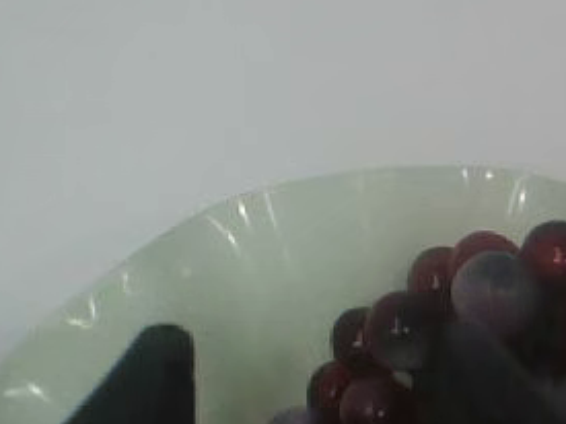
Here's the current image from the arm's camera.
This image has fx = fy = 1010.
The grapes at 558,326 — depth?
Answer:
8.6 inches.
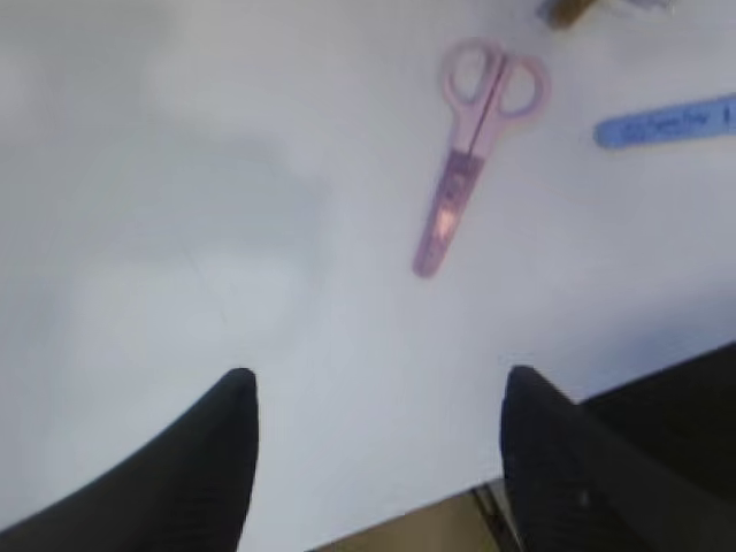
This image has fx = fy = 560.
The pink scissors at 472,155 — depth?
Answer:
11.2 inches.
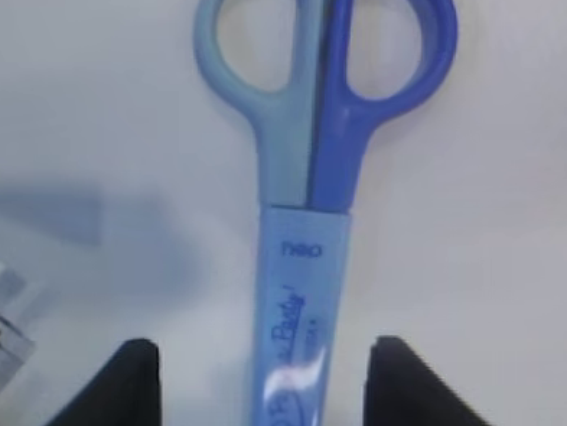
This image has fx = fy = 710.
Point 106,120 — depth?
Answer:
6.1 inches.
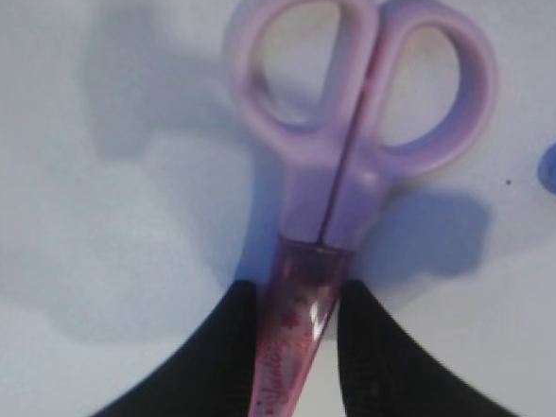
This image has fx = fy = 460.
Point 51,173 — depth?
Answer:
4.2 inches.
